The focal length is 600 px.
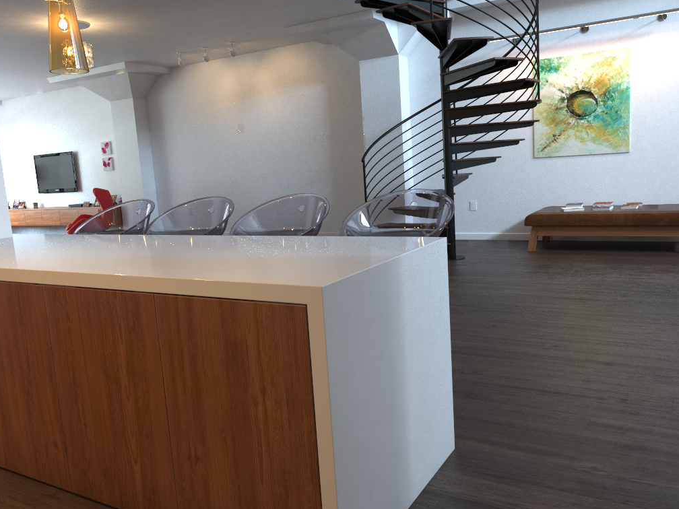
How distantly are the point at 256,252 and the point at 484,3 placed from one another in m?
6.41

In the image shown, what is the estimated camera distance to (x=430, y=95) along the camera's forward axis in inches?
322

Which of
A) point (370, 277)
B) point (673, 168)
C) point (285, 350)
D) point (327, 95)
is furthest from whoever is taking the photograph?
point (327, 95)

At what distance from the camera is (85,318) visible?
79.7 inches

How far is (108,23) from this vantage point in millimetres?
7129

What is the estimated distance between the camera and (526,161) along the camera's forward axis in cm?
769

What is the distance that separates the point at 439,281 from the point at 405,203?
2.49 feet

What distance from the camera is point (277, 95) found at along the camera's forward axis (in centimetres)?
944

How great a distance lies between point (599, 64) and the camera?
707cm

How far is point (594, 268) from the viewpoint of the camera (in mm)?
5759

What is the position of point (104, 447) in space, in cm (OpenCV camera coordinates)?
(-83, 68, 209)

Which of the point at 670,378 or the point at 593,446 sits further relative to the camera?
the point at 670,378

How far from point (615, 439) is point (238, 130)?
8517 mm

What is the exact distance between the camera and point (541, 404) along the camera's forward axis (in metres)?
2.76

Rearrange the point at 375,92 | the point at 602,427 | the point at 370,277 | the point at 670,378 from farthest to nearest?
1. the point at 375,92
2. the point at 670,378
3. the point at 602,427
4. the point at 370,277

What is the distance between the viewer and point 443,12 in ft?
21.0

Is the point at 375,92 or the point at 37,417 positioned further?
the point at 375,92

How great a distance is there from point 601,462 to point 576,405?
1.70 ft

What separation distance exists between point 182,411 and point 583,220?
227 inches

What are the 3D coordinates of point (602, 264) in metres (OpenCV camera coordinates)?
(2.61, 0.10, 5.93)

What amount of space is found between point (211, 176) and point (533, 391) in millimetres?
8369

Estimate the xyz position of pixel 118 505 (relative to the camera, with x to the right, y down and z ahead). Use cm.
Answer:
(-78, 89, 211)

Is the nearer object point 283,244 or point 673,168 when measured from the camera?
point 283,244
